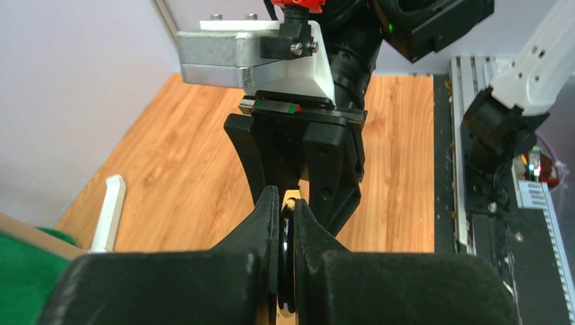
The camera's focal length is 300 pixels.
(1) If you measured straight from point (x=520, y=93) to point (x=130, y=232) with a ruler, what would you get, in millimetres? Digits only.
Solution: 642
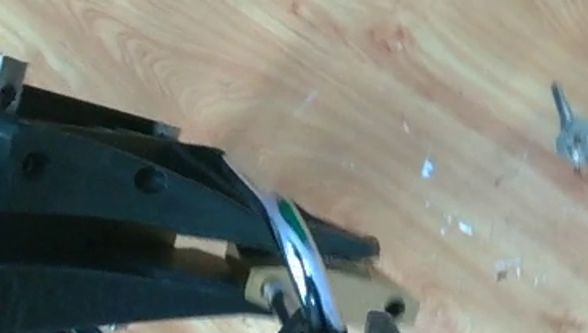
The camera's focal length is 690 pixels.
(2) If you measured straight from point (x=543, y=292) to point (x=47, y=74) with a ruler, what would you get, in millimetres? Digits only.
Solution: 406
